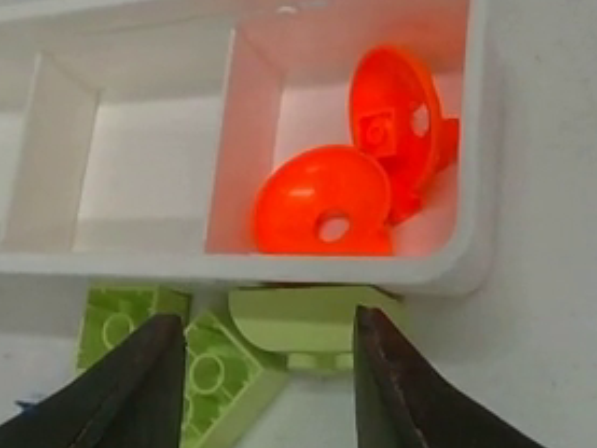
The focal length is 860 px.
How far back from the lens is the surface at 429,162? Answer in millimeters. around 261 mm
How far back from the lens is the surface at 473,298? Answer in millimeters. around 269 mm
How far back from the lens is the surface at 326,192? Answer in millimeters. around 276 mm
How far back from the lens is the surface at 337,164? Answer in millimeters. around 276 mm
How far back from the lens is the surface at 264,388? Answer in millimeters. around 277 mm
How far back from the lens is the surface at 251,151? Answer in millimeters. around 293 mm
